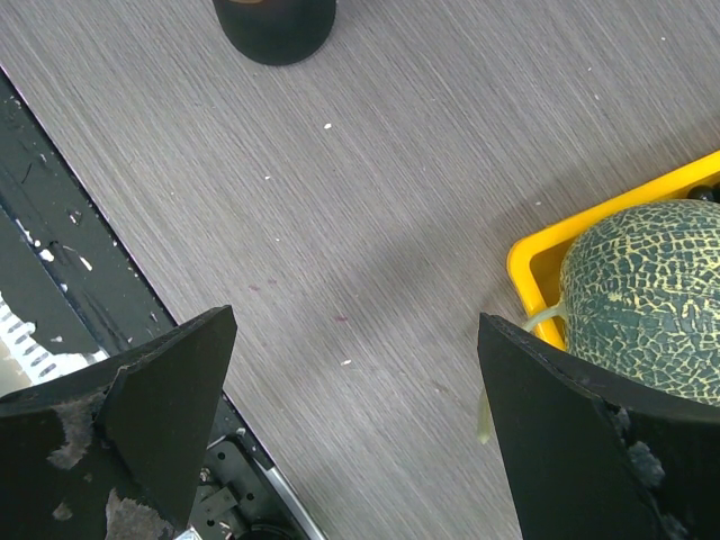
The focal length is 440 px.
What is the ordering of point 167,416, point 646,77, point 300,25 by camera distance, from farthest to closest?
1. point 646,77
2. point 300,25
3. point 167,416

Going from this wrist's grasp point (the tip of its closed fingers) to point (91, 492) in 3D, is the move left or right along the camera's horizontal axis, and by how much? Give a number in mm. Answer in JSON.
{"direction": "left", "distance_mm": 43}

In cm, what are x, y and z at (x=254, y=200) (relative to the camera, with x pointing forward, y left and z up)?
(34.8, 8.5, 5.4)

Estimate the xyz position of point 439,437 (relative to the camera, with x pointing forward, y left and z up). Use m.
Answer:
(0.350, -0.062, -0.134)

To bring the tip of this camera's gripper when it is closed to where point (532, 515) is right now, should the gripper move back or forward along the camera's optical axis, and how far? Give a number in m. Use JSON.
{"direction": "back", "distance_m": 0.047}

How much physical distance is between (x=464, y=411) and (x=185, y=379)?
282 mm

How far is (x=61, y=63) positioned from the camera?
0.350 metres

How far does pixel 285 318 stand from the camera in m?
0.351

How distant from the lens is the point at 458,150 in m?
0.339

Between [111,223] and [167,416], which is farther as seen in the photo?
[111,223]

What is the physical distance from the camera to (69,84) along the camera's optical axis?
35.0 centimetres

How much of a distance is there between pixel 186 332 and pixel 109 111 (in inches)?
12.38

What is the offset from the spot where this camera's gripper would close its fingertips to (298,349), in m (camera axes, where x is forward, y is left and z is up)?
(0.203, 0.048, -0.046)

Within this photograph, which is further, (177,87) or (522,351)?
(177,87)

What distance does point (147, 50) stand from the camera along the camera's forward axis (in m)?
0.346

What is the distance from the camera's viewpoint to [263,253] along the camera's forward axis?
1.147 feet

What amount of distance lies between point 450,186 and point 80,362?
331 mm

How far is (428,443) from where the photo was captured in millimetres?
351

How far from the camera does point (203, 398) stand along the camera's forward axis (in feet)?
0.404

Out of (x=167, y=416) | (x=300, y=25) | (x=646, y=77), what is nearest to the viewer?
(x=167, y=416)

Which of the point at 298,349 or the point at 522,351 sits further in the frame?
the point at 298,349

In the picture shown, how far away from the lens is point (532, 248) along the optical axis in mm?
280

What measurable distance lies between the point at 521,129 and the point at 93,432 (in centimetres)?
33.9

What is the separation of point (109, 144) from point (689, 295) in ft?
1.308

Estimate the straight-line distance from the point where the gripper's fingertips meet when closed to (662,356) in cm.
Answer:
15.3

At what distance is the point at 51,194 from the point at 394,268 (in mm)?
285

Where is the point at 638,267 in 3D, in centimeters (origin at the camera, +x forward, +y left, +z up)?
(20.9, -13.2, 0.1)
